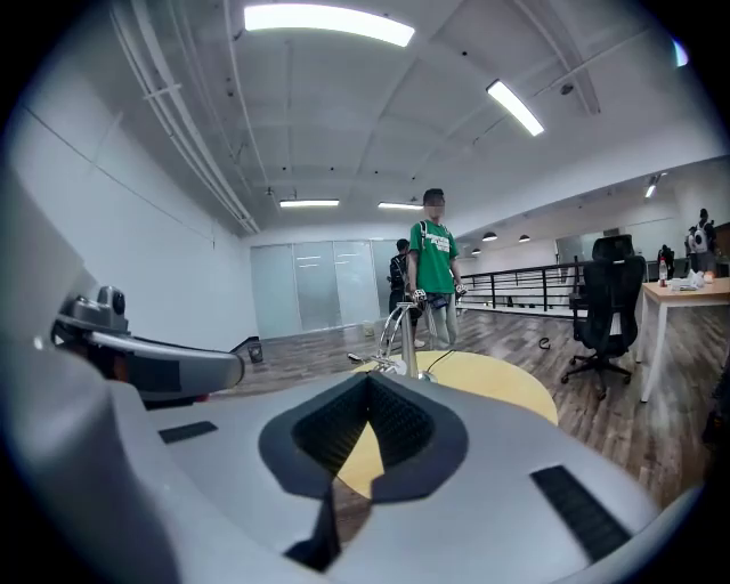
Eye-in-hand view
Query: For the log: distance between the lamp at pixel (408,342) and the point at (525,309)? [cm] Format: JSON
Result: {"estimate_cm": 424.3}
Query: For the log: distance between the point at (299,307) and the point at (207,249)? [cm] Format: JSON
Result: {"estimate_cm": 253.4}
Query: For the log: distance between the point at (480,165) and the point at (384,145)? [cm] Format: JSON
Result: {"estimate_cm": 226.4}
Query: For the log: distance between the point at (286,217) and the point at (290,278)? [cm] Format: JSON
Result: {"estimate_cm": 169.8}
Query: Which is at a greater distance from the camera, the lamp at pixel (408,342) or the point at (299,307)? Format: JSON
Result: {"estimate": "point at (299,307)"}
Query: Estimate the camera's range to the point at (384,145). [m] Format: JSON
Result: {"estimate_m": 2.901}
